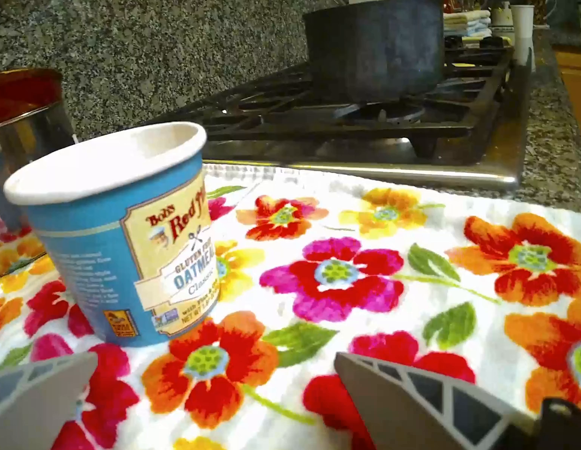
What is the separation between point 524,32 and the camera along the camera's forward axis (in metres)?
1.211

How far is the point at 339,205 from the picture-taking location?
0.833 ft

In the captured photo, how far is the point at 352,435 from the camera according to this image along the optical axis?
0.359 ft

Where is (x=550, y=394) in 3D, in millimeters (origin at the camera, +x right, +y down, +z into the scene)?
(87, 53, 113)

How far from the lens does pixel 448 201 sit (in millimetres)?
228

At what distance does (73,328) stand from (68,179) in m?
0.078

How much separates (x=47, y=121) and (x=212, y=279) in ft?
0.631

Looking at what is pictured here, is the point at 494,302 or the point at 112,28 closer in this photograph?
the point at 494,302

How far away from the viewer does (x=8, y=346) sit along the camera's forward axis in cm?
15.7

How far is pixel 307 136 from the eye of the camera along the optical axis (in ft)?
1.147

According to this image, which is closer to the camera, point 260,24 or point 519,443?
point 519,443

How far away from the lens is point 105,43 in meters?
0.547

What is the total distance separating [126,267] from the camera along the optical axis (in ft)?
0.428

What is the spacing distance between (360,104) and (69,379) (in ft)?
1.263

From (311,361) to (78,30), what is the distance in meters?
0.610

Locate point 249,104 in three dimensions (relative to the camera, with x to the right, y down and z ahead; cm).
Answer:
(-5.6, -18.1, 55.3)

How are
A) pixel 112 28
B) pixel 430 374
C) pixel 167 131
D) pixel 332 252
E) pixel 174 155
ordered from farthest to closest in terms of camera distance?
pixel 112 28, pixel 332 252, pixel 167 131, pixel 174 155, pixel 430 374

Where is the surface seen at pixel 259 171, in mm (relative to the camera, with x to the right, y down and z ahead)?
(-24, -46, 317)

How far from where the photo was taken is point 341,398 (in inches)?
4.81

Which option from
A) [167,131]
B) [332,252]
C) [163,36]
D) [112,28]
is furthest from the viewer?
[163,36]

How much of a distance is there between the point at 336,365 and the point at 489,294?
0.269 ft

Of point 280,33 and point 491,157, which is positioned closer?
point 491,157

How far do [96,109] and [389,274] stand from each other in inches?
21.94
